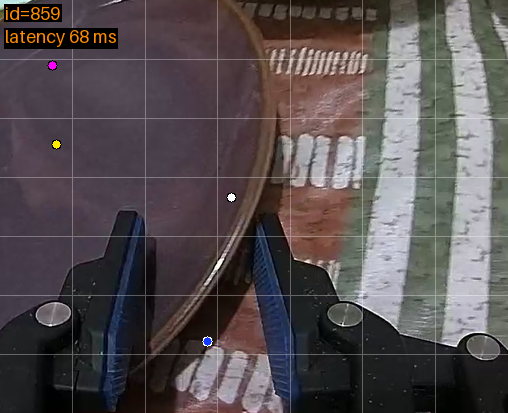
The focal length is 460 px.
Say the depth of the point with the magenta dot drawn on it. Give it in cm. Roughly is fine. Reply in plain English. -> That's 18 cm.
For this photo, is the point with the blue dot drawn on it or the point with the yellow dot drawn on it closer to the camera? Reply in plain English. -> It looks like the point with the blue dot drawn on it is nearer.
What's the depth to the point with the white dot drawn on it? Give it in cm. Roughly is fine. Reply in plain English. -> Its depth is about 12 cm.
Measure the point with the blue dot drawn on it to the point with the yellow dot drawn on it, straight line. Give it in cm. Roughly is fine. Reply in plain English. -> approx 10 cm
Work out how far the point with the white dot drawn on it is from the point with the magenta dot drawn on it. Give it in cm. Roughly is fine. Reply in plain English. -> About 12 cm apart.
